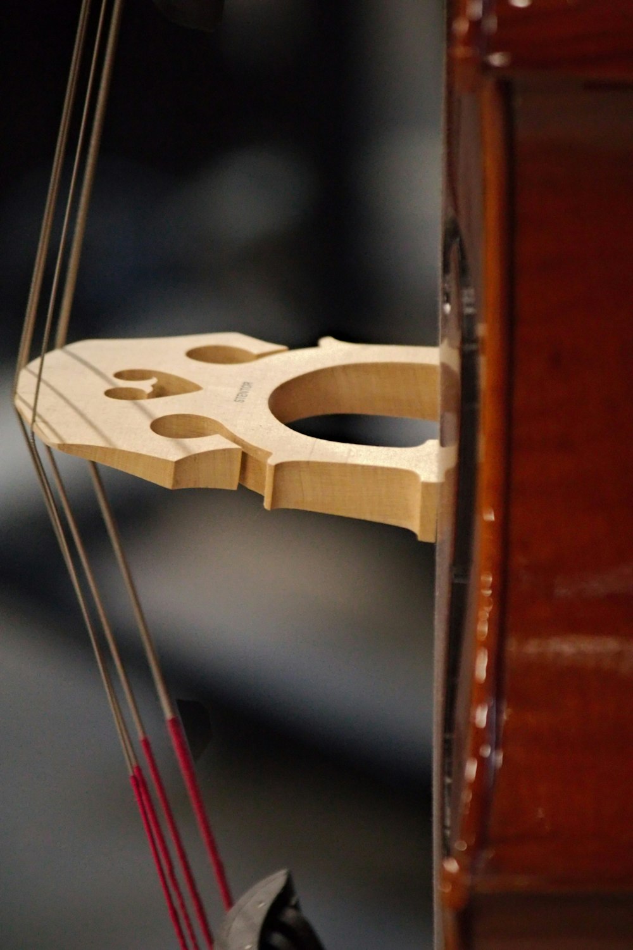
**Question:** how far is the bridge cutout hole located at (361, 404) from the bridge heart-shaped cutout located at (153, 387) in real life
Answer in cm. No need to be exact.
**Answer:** 5 cm

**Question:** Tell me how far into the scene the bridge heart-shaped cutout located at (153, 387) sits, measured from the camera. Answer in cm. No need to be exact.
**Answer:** 30 cm

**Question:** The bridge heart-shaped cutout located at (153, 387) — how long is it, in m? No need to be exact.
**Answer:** 0.02 m

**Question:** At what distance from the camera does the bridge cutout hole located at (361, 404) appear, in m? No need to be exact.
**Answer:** 0.32 m

